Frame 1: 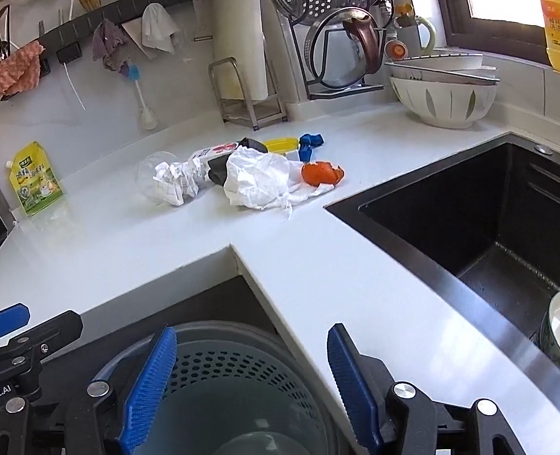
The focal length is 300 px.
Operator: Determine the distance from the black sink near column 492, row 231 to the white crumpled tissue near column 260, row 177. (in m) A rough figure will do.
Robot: 0.43 meters
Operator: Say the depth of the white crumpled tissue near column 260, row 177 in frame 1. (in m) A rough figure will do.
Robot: 0.31 meters
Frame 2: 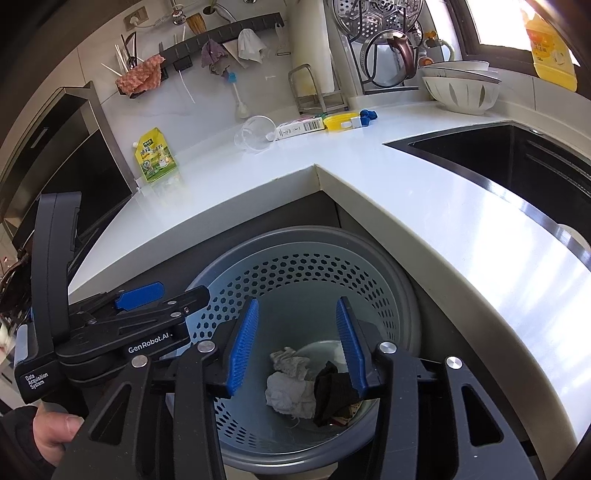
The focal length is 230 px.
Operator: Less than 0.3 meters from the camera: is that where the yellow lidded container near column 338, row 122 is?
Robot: no
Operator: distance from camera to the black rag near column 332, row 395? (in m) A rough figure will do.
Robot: 0.29 meters
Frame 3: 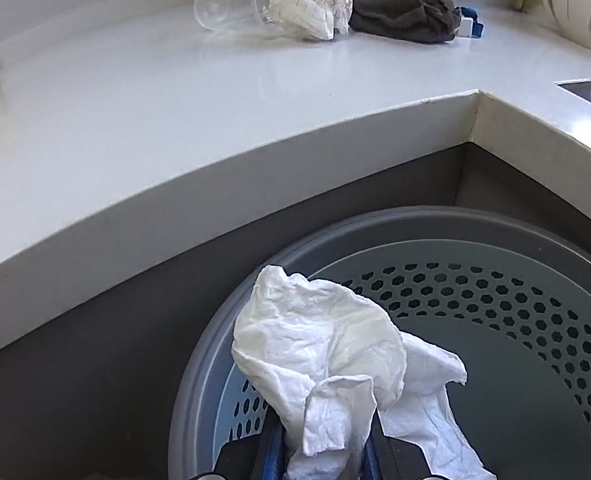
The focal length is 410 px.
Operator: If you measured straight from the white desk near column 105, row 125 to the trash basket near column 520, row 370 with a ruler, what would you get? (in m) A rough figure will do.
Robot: 0.32 meters
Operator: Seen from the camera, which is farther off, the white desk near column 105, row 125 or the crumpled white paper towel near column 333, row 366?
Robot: the white desk
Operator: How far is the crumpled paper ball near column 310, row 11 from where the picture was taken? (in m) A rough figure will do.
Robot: 0.27 meters
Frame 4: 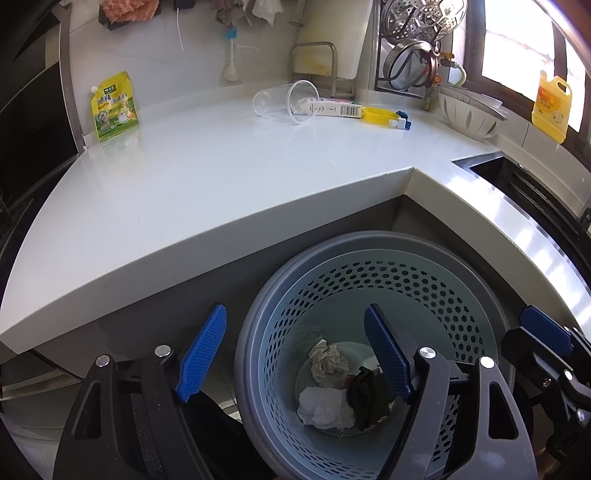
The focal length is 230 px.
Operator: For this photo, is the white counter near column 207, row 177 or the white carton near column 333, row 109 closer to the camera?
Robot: the white counter
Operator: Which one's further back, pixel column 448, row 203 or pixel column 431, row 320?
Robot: pixel column 431, row 320
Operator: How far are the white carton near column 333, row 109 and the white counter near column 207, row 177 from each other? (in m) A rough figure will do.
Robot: 0.28 meters
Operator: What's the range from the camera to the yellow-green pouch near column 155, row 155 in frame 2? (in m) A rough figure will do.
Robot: 0.63 meters
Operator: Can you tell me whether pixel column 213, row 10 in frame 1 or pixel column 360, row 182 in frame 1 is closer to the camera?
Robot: pixel column 360, row 182 in frame 1
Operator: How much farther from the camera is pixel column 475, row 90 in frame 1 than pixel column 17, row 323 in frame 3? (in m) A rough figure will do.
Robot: 0.21 meters
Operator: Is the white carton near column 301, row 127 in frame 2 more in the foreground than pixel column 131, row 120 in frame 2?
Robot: yes
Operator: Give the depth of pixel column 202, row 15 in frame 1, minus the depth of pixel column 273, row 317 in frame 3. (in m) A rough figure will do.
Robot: 0.49 meters
